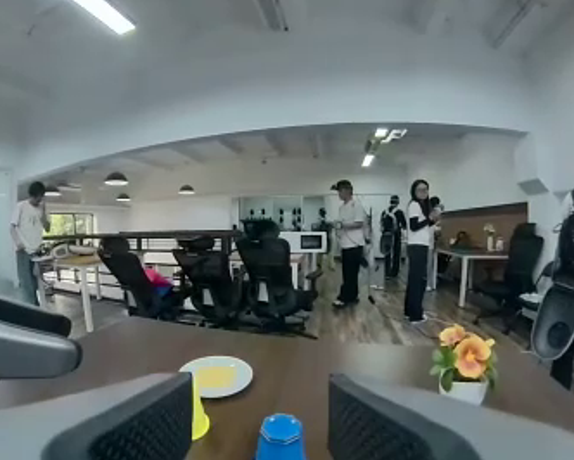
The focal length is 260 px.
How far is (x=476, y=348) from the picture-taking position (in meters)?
0.33

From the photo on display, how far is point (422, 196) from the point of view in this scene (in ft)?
8.81

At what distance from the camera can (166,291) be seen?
6.739 ft

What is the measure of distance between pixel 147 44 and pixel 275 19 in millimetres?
1754

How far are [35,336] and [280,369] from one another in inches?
19.44

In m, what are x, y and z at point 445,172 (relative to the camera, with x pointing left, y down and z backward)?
(-3.003, -1.122, -4.597)

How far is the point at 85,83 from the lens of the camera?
3.13 meters

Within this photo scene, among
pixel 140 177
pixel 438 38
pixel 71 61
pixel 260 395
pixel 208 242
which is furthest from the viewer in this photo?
pixel 140 177

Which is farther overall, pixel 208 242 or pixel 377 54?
pixel 377 54

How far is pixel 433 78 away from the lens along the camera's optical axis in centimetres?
237.6

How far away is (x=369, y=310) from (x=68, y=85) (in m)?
5.74

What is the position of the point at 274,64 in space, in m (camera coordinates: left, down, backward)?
(0.115, -1.852, -2.683)

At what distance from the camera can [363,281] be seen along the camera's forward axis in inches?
191.62

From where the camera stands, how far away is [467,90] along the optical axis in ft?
7.56

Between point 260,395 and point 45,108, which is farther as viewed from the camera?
point 45,108

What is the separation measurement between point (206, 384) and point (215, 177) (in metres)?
5.20

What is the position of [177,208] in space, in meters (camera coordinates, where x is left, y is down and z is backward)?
(2.271, -0.474, -5.122)

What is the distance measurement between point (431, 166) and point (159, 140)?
494.6cm

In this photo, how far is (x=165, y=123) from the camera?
2.95 metres

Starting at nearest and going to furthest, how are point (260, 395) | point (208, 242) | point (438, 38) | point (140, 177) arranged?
point (260, 395)
point (208, 242)
point (438, 38)
point (140, 177)

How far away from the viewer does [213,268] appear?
76.42 inches

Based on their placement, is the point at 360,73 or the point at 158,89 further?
the point at 158,89

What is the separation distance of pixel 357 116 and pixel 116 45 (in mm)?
3212
